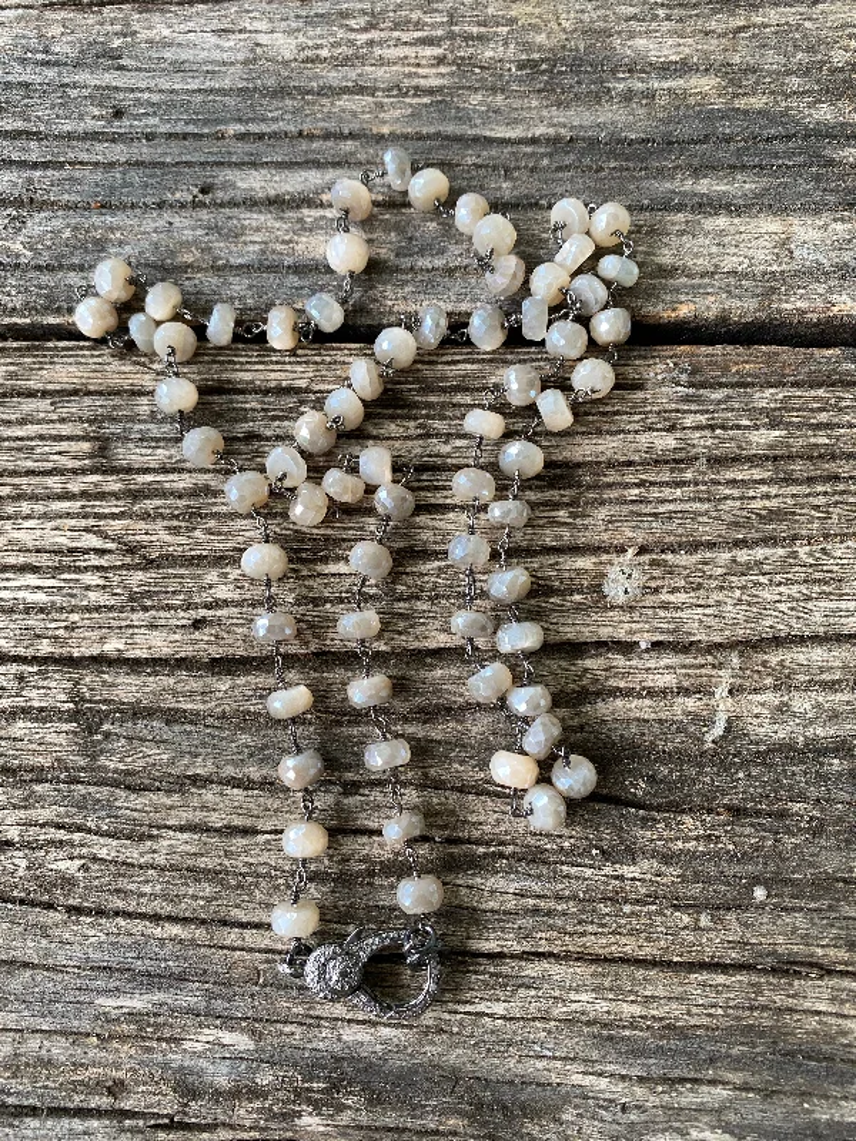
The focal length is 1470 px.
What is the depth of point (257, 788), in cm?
27.4
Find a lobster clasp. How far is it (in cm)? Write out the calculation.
Pixel: (354, 957)
Endpoints: (304, 976), (438, 963)
Size in pixels = √((438 - 304)² + (976 - 963)²) = 135 px
Actual size ≈ 2.4 cm
Distance from the camera = focal length · actual size / size in pixels = 1470 · 2.4 / 135 = 26.1 cm
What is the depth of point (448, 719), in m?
0.275
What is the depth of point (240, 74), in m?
0.301
